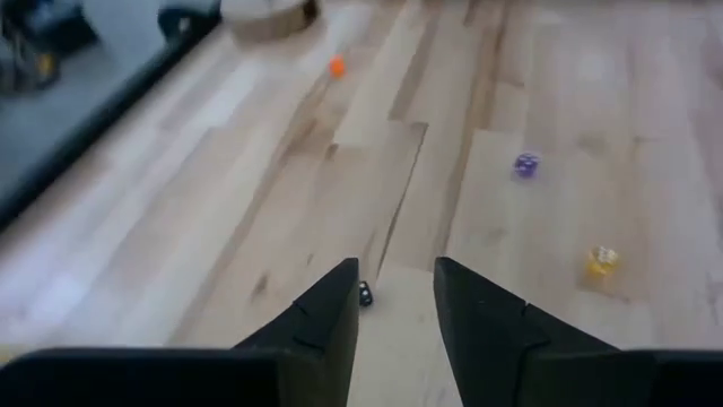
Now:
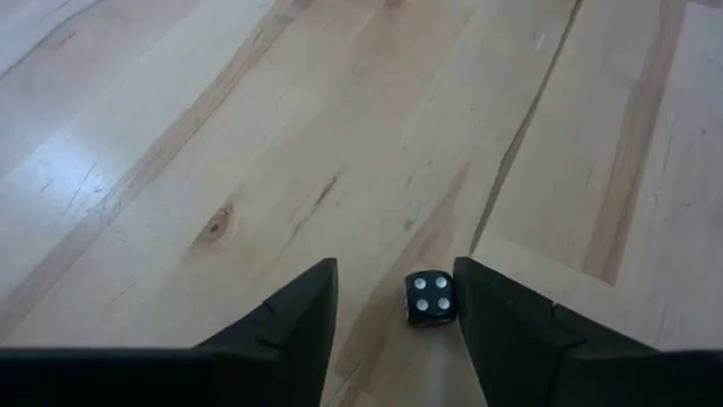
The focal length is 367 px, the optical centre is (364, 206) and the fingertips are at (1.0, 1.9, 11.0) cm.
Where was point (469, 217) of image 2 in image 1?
[376, 257]
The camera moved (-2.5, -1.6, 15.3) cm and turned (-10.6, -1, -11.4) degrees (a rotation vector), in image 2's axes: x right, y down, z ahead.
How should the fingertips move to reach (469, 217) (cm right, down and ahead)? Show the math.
In image 1: (376, 257)
Lens distortion: small
Without the rotation = (376, 257) rotated by (10.6, 1, 11.4) degrees = (379, 191)
Disparity in x = 379 - 469 = -90 px
Pixels from centre = 379 - 364 = 15 px
Depth = (focal length * move right - pixels from centre * move ahead) / disparity = (367 * (-2.5) - 15 * 15.3) / (-90) = (-917.5 - 229.5) / (-90) = -1147 / (-90) = 12.7 cm
Right of the camera = (x - centre x) * depth / focal length = (469 - 364) * 12.7 / 367 = 3.6 cm
Down from the camera = (y - centre y) * depth / focal length = (217 - 206) * 12.7 / 367 = 0.4 cm
Offset = (right, down, depth) - fingertips = (3.6, 0.4, 12.7) - (1.0, 1.9, 11.0) = (2.6, -1.5, 1.7) cm
Between the fingers? no
